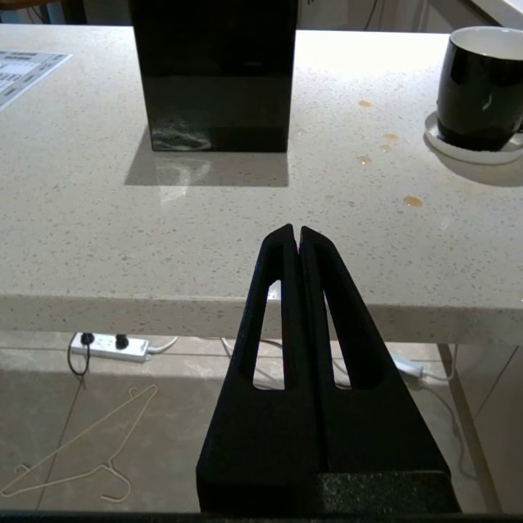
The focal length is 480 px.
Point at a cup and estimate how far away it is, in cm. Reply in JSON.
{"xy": [499, 62], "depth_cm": 39.5}
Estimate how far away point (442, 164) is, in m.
0.459
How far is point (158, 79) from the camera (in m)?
0.418
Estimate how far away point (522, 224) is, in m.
0.391
